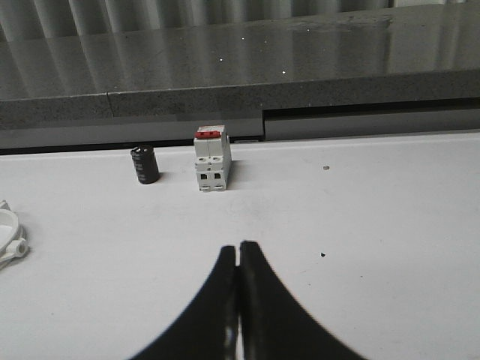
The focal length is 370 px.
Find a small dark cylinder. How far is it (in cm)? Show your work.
Location: (142, 154)
Edge pixels: (140, 145), (151, 182)
Size in pixels = √((151 - 140)² + (182 - 145)²) = 39 px
Real size ≈ 5.1 cm
Depth = focal length · real size / size in pixels = 370 · 5.1 / 39 = 48.4 cm
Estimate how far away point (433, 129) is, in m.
0.55
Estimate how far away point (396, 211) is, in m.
0.40
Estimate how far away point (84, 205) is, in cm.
47.2
